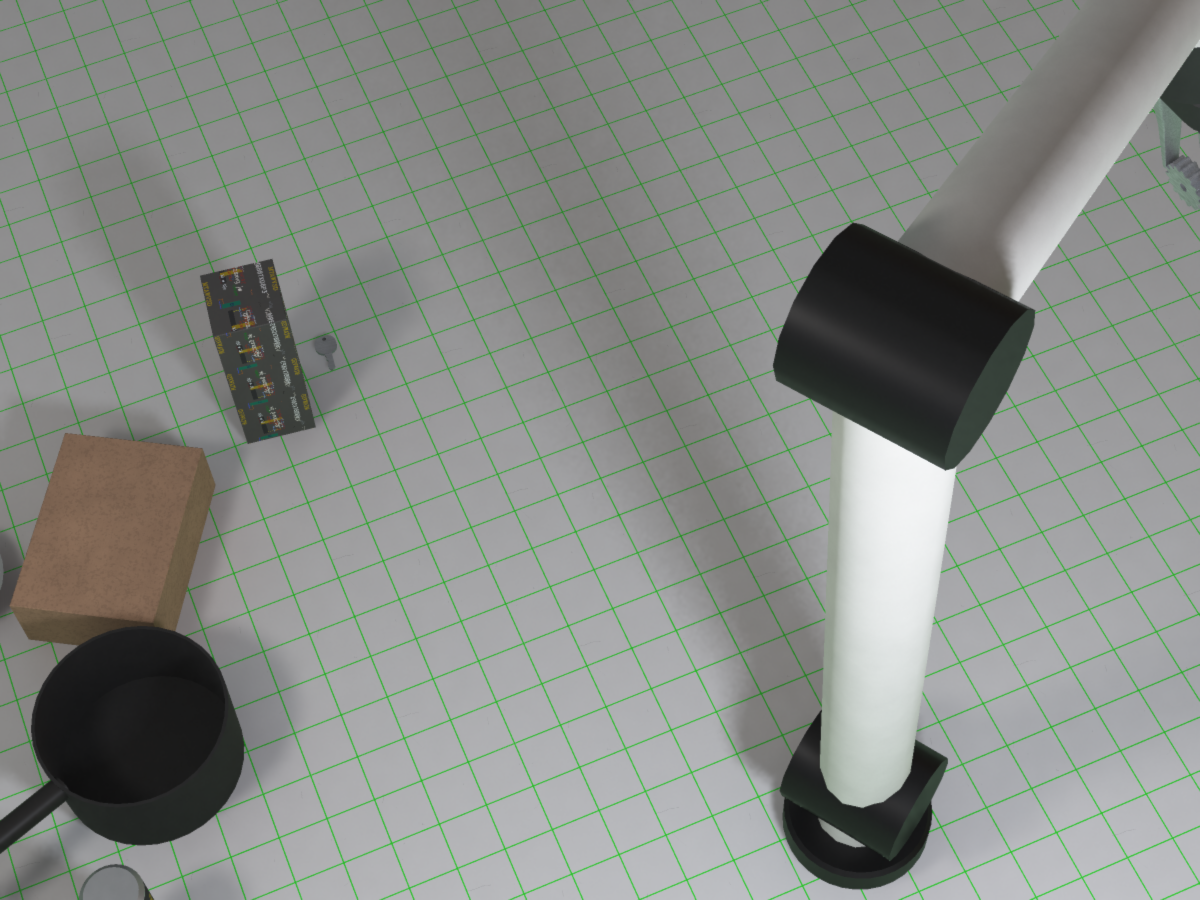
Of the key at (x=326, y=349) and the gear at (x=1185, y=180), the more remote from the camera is the key.
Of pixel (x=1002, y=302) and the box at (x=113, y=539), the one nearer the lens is pixel (x=1002, y=302).
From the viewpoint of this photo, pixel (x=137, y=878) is 1.74 metres away.
